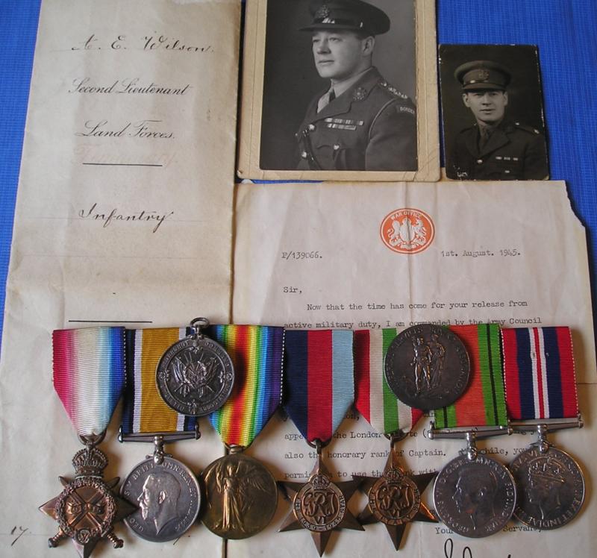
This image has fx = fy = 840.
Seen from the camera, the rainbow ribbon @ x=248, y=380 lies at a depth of 35.8cm.
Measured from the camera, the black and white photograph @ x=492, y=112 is 40.0cm away.
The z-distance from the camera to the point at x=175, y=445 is 36.1cm.
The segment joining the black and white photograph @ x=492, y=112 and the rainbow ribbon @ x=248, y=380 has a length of 17.2cm.
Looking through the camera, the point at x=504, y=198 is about 38.7cm away.
